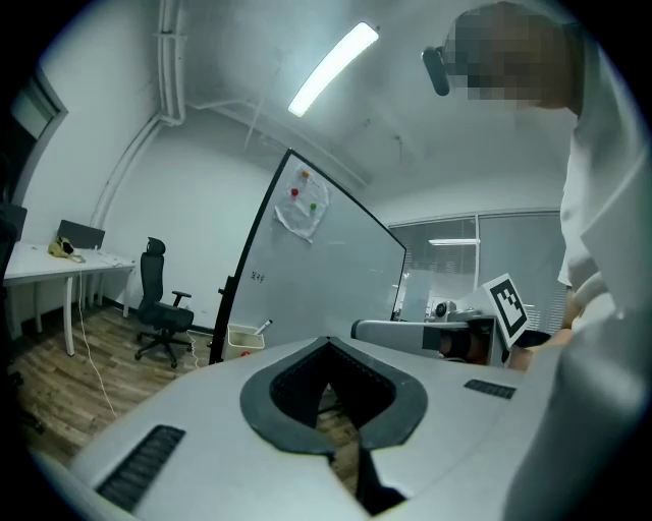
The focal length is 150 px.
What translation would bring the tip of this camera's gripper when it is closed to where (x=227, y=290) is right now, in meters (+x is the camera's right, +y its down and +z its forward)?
(-0.337, 0.042, 0.355)

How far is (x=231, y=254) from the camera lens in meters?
2.119

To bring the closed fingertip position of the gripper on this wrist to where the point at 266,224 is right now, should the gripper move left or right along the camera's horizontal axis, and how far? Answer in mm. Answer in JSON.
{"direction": "left", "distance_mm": 227}

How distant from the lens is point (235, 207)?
2.095 metres

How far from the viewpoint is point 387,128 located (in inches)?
71.86

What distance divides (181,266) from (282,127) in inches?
106.36

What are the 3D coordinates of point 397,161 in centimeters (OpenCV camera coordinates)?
(131.0, -183.6, 234.1)

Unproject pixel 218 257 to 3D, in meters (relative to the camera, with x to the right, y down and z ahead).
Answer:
(-1.571, -0.066, 2.001)

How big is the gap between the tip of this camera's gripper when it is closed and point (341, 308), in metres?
0.738

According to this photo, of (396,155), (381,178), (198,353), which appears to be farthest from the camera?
(381,178)

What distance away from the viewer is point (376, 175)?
9.193 feet

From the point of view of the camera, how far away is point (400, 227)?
6.971 feet

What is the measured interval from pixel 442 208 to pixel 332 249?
187.7 centimetres

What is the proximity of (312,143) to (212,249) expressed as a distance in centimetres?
235.9

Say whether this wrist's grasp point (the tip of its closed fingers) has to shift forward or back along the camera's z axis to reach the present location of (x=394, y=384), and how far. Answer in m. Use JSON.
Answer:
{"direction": "back", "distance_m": 0.058}

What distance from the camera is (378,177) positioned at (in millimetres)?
2734

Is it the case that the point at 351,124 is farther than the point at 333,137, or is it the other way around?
the point at 333,137

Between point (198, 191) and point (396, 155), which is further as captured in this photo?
point (396, 155)

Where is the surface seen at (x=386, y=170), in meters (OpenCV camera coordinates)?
(1.186, -1.789, 2.609)

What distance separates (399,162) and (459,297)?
2.260 metres

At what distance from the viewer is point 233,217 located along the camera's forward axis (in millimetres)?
2091

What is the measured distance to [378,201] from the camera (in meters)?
2.592

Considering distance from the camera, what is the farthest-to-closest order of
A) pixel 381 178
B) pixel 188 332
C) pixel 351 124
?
pixel 381 178 > pixel 351 124 > pixel 188 332

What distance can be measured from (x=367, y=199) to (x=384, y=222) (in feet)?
2.453

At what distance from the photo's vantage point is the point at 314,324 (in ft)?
2.312

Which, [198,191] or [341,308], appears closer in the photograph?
[341,308]

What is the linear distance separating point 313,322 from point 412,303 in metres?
1.541
